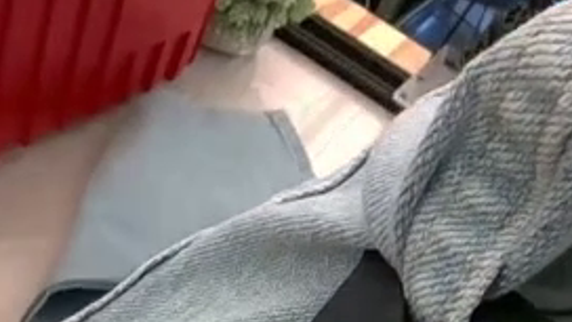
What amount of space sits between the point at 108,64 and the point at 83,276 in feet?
0.559

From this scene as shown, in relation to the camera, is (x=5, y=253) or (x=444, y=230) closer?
(x=444, y=230)

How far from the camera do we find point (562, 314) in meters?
0.103

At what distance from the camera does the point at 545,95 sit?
0.273 ft

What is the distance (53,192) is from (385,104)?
38.5 cm

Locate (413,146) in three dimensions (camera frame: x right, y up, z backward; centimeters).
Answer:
(1.8, 0.2, -9.3)

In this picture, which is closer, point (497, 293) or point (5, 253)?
point (497, 293)

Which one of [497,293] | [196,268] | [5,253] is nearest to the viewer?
[497,293]

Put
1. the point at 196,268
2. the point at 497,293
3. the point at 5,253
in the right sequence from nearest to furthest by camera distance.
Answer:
the point at 497,293 < the point at 196,268 < the point at 5,253

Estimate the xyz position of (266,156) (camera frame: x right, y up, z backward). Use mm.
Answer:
(-16, 4, -630)

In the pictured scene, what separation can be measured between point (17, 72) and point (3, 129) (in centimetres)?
5.2

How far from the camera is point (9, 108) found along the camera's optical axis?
48.4 cm

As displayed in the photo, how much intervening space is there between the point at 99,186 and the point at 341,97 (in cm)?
32.1

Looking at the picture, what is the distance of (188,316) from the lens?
12.4 cm

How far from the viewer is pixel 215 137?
0.626 m

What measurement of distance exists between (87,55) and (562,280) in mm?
468

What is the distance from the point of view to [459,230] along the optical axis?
0.087 meters

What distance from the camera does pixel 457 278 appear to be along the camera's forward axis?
0.084 m

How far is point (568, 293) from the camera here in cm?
10.1

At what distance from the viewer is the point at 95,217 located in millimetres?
498

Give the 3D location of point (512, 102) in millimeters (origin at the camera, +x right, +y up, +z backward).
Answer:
(29, 8, -85)
